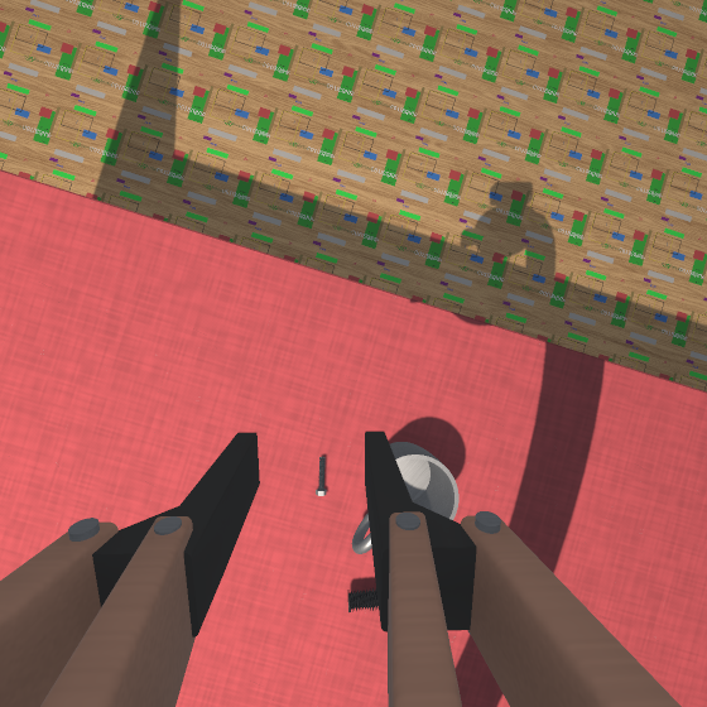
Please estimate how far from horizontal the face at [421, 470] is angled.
0°
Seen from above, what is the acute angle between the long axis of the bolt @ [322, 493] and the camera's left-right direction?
88°
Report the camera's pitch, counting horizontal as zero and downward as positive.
88°
